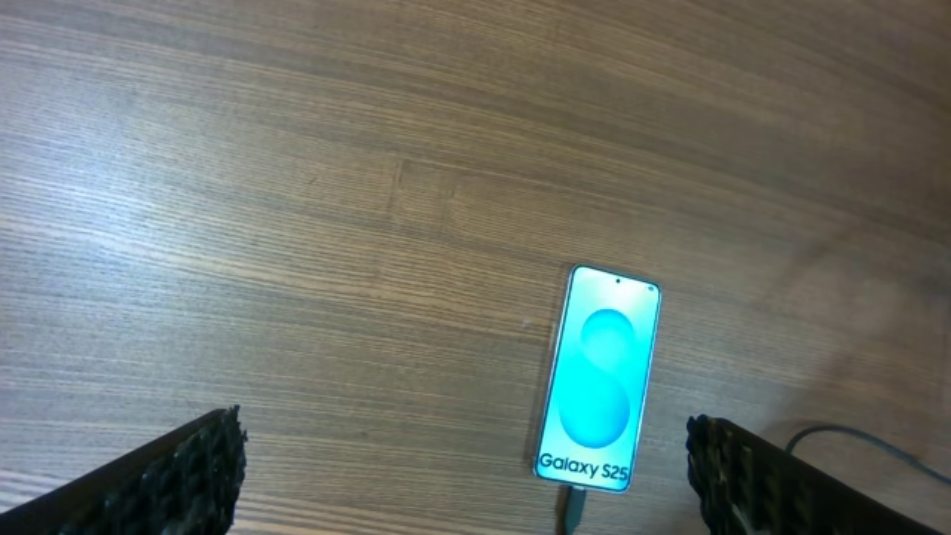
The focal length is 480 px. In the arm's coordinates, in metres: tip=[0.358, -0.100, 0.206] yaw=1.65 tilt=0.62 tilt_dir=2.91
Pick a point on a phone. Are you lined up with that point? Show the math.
Phone: pixel (589, 437)
Where the gripper would land, going straight down: (399, 365)
Offset right in the image ~ 0.128 m
Offset up in the image ~ -0.048 m
Image right, in the arm's axes = (cos(yaw), sin(yaw)) = (cos(1.65), sin(1.65)) = (-0.079, 0.997)
Image up, in the arm's axes = (-sin(yaw), cos(yaw)) = (-0.997, -0.079)
Move = offset right * image right + offset up * image up = 0.128 * (-0.079, 0.997) + (-0.048) * (-0.997, -0.079) = (0.038, 0.131) m
New position = tip + move = (0.358, -0.100) + (0.038, 0.131) = (0.396, 0.031) m
Distance to move = sqrt(0.038**2 + 0.131**2) = 0.136 m
Lined up (within 0.02 m)? 0.136 >= 0.02, so no
